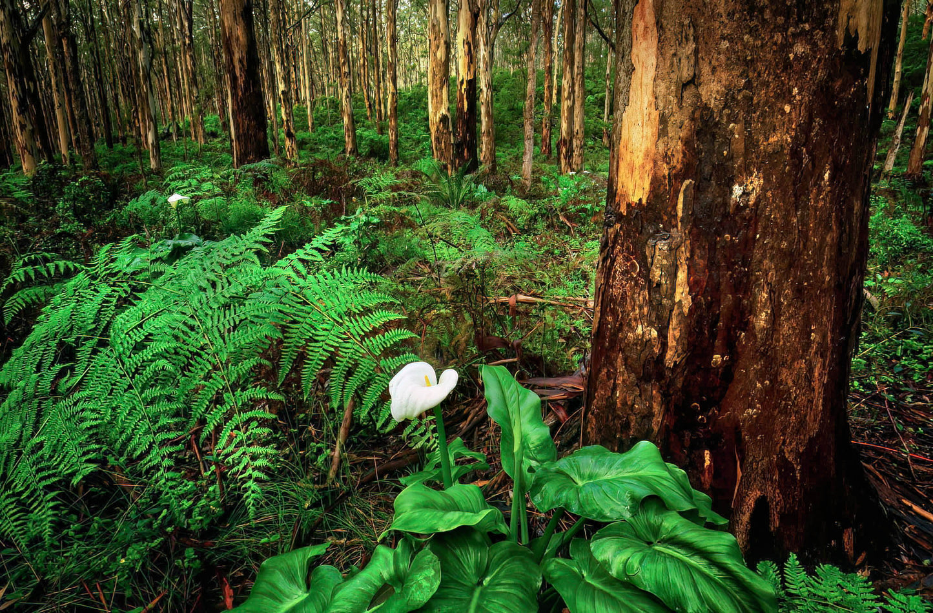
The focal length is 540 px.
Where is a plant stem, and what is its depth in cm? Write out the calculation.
Position in the image: (443, 449)
Opposite edges: (438, 405), (448, 488)
Size in pixels = sqrt((448 - 438)^2 + (488 - 405)^2) = 84 px
Physical size: about 16.4 cm
Distance from the camera = focal length * physical size / size in pixels = 540 * 16.4 / 84 = 105.4 cm
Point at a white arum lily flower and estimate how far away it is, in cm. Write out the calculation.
Position in the image: (419, 389)
Opposite edges: (392, 404), (455, 371)
Size in pixels = sqrt((455 - 392)^2 + (404 - 371)^2) = 71 px
Physical size: about 12.7 cm
Distance from the camera = focal length * physical size / size in pixels = 540 * 12.7 / 71 = 96.6 cm
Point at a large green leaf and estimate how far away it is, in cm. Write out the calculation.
Position in the image: (611, 483)
Opposite edges: (533, 483), (700, 495)
Size in pixels = sqrt((700 - 533)^2 + (495 - 483)^2) = 167 px
Physical size: about 27.5 cm
Distance from the camera = focal length * physical size / size in pixels = 540 * 27.5 / 167 = 88.9 cm
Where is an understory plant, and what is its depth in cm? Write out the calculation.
Position in the image: (517, 564)
Opposite edges: (263, 564), (722, 527)
Size in pixels = sqrt((722 - 263)^2 + (564 - 527)^2) = 460 px
Physical size: about 74.2 cm
Distance from the camera = focal length * physical size / size in pixels = 540 * 74.2 / 460 = 87.1 cm
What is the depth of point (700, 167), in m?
0.983
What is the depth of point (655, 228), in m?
1.039
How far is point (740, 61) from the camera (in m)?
0.933
